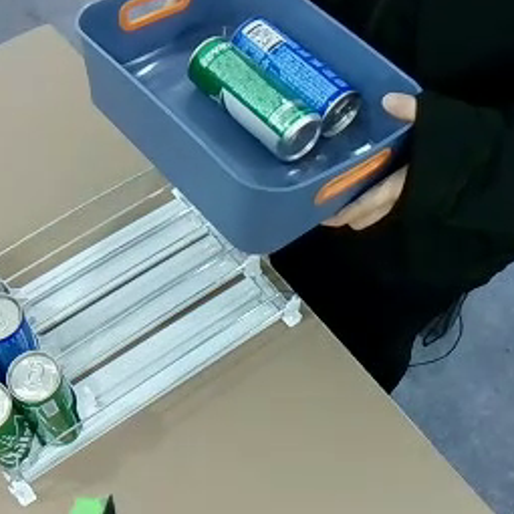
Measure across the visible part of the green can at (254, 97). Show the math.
Physical size ≈ 4.6 cm
Edges: (236, 120), (268, 81)
Size in the image = sqrt((268 - 236)^2 + (120 - 81)^2) = 50 px
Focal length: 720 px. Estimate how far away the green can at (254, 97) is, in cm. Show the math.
Depth = focal length * physical size / size in the image = 720 * 4.6 / 50 = 66.2 cm
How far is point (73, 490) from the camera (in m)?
0.726
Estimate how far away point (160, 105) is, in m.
0.550
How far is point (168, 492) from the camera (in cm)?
73.7
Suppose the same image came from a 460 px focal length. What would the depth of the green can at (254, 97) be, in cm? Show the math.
Depth = focal length * physical size / size in the image = 460 * 4.6 / 50 = 42.3 cm
